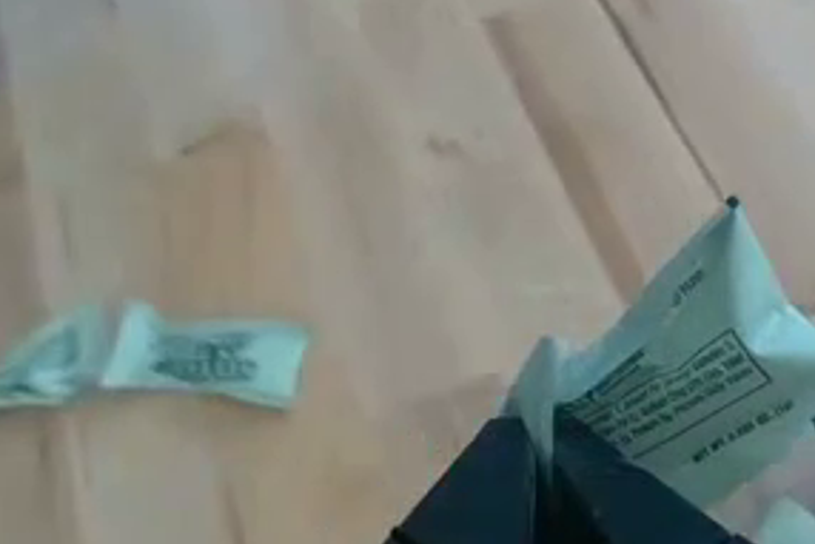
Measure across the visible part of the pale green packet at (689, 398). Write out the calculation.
Actual size ≈ 2.4 cm
Endpoints: (626, 314), (749, 478)
Size in the image = √((749 − 626)² + (478 − 314)²) = 205 px
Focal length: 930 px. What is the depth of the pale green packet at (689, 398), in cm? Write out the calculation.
Distance = focal length × actual size / size in the image = 930 × 2.4 / 205 = 10.9 cm
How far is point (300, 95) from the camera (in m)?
0.339
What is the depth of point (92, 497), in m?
0.278
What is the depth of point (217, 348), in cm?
29.2
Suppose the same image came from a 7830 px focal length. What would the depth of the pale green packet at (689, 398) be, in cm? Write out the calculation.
Distance = focal length × actual size / size in the image = 7830 × 2.4 / 205 = 91.7 cm
